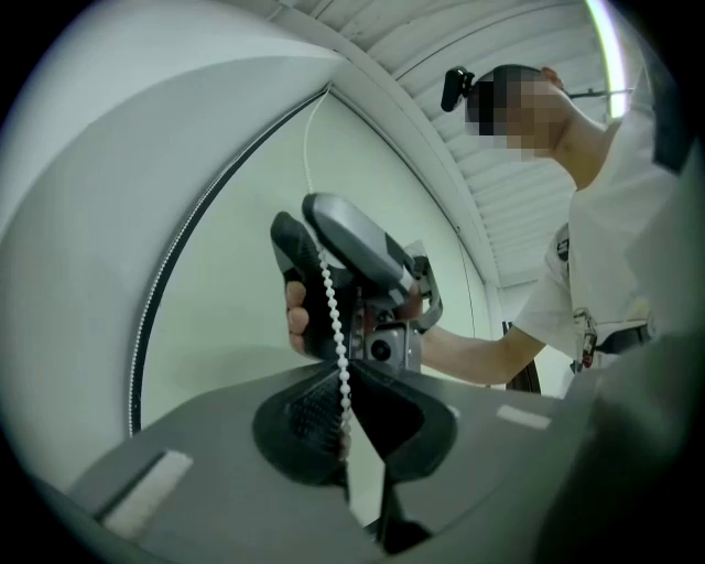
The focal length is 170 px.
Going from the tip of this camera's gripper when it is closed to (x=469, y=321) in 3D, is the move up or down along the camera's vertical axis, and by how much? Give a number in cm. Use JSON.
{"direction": "down", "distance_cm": 24.8}

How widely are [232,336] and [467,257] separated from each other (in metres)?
2.208

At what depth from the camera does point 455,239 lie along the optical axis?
1.436 m

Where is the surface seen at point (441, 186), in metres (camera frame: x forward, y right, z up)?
(1.115, 0.733, 0.766)

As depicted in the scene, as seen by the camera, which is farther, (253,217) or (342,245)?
(253,217)

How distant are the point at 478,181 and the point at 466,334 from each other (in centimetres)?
140.8

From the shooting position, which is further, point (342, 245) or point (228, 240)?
point (228, 240)

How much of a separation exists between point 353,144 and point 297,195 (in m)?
0.498

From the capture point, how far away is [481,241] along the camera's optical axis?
1.743m

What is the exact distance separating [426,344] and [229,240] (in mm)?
330

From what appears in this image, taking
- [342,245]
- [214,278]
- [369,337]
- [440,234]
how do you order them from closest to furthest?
[342,245], [369,337], [214,278], [440,234]

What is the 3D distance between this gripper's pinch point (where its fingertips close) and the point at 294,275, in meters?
0.077

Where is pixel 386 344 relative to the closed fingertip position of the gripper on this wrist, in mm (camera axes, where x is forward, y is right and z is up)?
(17, 22, 4)

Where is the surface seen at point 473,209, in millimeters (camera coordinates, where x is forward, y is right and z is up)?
(1424, 1301, 768)

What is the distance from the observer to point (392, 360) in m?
0.122

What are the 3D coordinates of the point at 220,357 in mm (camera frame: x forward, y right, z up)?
(186, -177, -104)

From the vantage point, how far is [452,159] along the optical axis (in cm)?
107.0

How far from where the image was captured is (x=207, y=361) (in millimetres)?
172

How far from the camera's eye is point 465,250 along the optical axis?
1704 millimetres

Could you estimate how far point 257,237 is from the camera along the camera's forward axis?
0.863ft

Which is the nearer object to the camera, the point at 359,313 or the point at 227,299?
the point at 359,313

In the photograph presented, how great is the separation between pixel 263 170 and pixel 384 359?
41.1cm

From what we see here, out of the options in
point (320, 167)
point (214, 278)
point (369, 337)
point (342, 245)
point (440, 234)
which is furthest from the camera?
point (440, 234)

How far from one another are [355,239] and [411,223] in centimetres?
76.0

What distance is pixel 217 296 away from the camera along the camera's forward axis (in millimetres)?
203

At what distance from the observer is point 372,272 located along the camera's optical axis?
0.378ft

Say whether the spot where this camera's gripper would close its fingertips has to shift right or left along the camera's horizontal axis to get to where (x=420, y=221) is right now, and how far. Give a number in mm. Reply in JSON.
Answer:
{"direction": "right", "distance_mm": 382}
